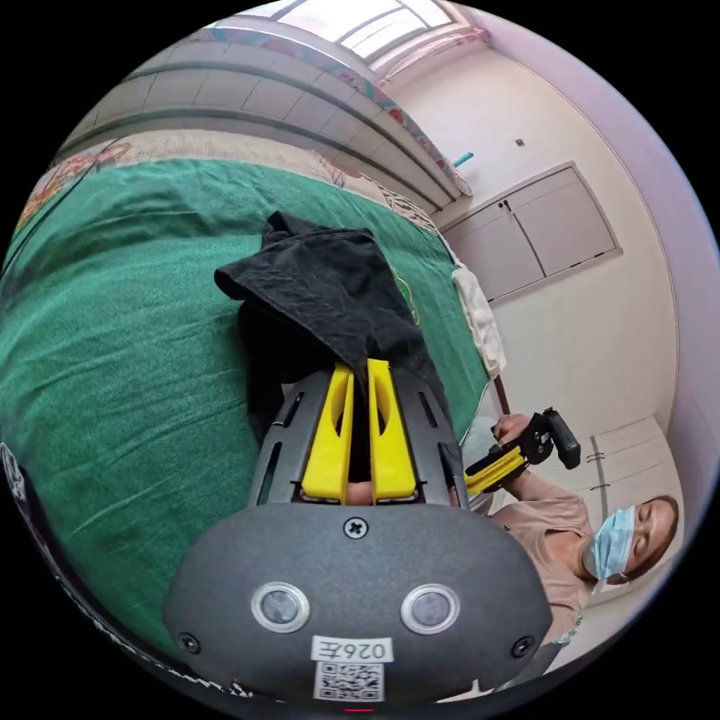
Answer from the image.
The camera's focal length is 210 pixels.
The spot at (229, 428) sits 0.218 meters from the camera.
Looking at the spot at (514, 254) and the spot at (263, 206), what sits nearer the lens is the spot at (263, 206).
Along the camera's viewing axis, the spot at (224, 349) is 0.237 meters out.
